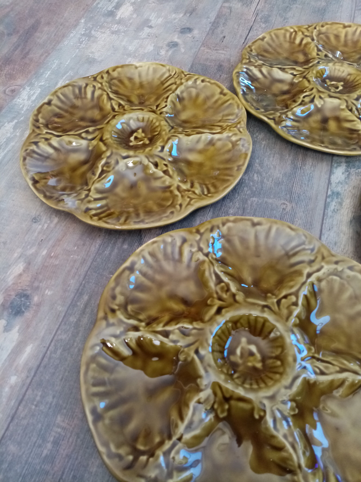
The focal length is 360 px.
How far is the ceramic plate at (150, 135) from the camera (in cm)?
40.2
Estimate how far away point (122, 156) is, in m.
0.389
